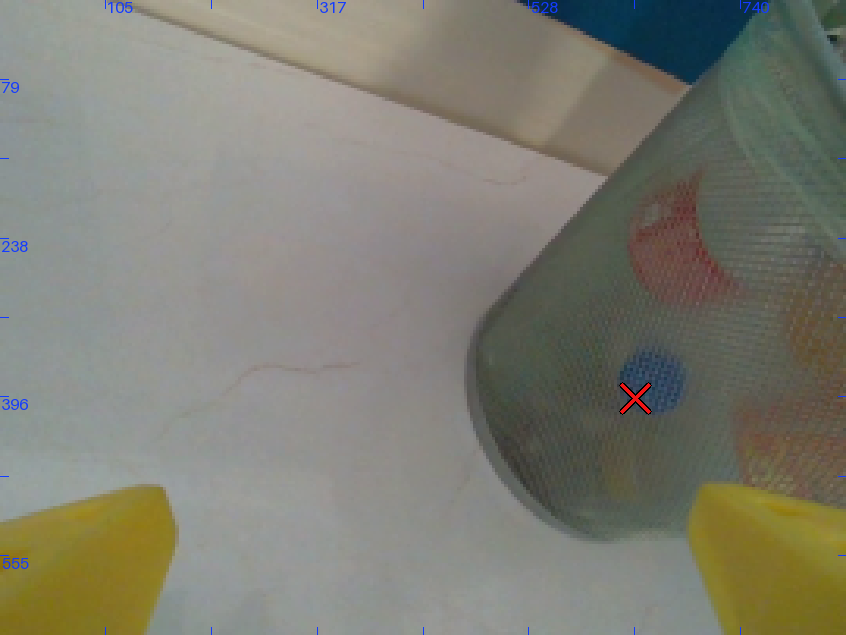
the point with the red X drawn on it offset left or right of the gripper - 10 cm right.
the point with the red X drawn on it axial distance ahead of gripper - 14 cm.
